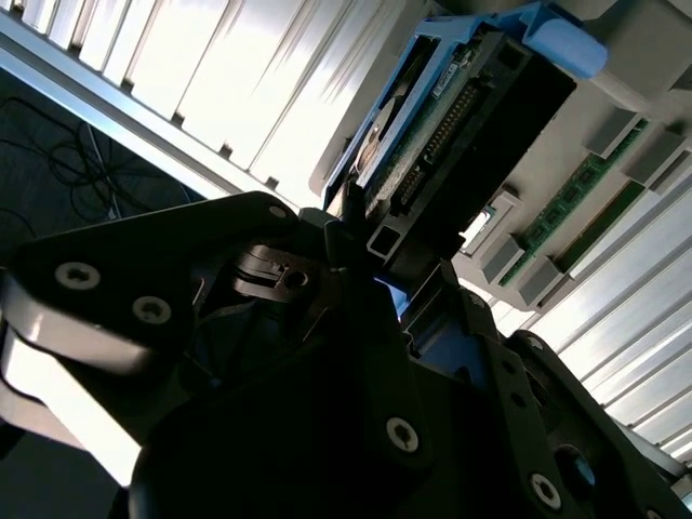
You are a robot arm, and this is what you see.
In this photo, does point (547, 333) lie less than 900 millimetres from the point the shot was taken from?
yes
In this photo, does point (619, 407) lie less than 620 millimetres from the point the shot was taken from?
yes
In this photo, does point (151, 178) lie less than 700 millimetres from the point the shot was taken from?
no
